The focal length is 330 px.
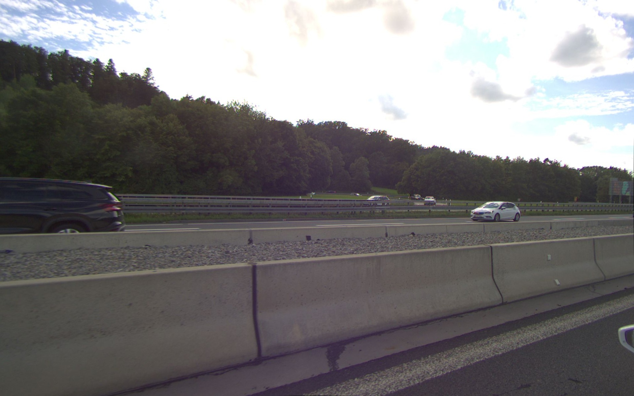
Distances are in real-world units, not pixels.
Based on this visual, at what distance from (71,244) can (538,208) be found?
143 feet

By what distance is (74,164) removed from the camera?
128ft

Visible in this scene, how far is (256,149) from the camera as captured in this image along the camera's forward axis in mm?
51651

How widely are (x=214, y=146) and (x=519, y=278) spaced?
157 ft

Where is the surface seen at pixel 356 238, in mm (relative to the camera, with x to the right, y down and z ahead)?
(723, 723, 6404)

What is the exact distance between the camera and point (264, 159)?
170 feet

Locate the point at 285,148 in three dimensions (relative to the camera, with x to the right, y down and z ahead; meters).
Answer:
(-6.38, -9.31, 60.49)

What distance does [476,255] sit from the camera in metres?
4.98

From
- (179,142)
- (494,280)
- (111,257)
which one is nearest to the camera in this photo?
(111,257)

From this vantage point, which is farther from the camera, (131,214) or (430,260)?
(131,214)

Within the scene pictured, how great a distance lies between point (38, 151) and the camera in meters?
38.4

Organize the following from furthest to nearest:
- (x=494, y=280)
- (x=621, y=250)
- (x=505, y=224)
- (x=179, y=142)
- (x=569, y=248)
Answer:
(x=179, y=142), (x=505, y=224), (x=621, y=250), (x=569, y=248), (x=494, y=280)

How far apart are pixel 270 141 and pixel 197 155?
12643 millimetres

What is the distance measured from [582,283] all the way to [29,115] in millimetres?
51889

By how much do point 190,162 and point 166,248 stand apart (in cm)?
4522

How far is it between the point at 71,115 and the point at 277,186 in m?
31.4

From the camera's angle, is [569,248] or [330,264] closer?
[330,264]

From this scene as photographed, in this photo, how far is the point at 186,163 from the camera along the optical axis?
4623 centimetres

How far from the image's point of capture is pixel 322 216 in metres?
22.3

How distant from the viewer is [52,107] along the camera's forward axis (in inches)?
1464

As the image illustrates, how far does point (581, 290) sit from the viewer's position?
5.79 meters

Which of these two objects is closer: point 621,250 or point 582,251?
point 582,251

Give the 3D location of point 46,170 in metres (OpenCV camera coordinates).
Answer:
(-33.48, -3.56, 39.82)
